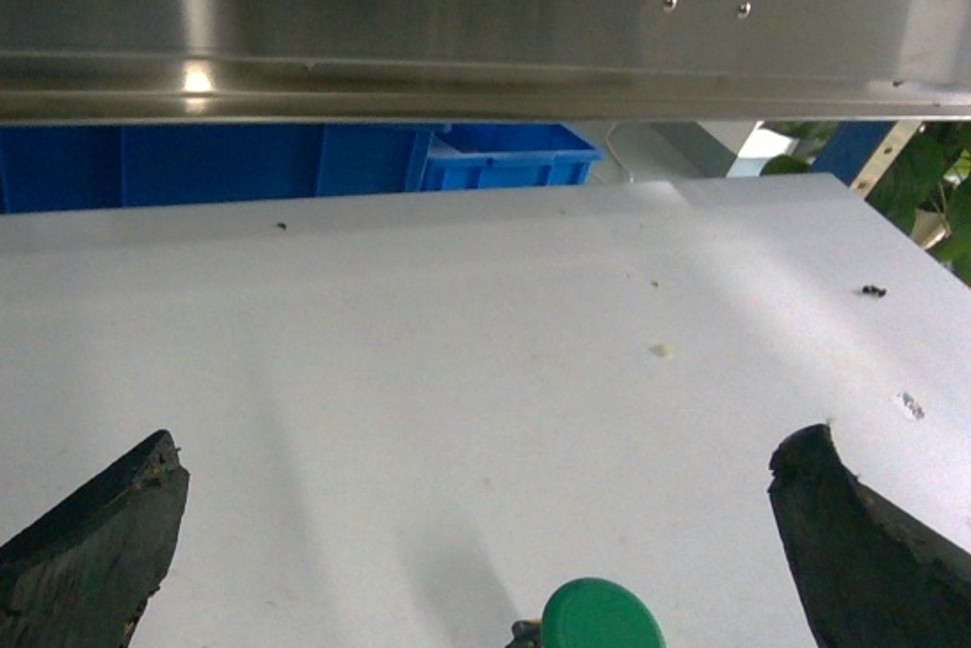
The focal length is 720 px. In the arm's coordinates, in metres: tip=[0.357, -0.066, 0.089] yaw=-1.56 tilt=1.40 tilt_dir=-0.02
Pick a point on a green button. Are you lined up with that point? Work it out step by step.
Green button: pixel (603, 645)
Going straight down, the gripper lands: below the picture
Offset right in the picture ≈ 0.062 m
Offset up in the picture ≈ 0.025 m
Picture right, in the arm's axes = (cos(yaw), sin(yaw)) = (cos(-1.56), sin(-1.56)) = (0.011, -1.000)
Picture up, in the arm's axes = (-sin(yaw), cos(yaw)) = (1.000, 0.011)
Move = offset right × picture right + offset up × picture up = 0.062 × (0.011, -1.000) + 0.025 × (1.000, 0.011) = (0.026, -0.062) m
Target = tip + move = (0.357, -0.066) + (0.026, -0.062) = (0.383, -0.128) m
Distance to move = √(0.026² + (-0.062)²) = 0.067 m
Lined up (within 0.02 m)? 0.067 ≥ 0.02, so no
